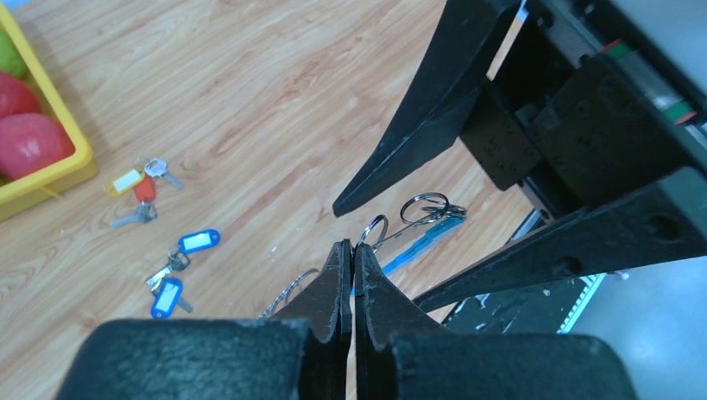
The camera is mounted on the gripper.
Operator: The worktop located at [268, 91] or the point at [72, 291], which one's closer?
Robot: The point at [72, 291].
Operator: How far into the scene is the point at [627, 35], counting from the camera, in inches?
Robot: 4.2 inches.
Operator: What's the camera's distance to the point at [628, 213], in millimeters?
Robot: 104 millimeters.
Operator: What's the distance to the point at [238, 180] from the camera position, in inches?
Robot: 19.0 inches.
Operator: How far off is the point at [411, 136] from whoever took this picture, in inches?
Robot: 6.1 inches.
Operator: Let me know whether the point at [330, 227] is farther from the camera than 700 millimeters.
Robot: No.
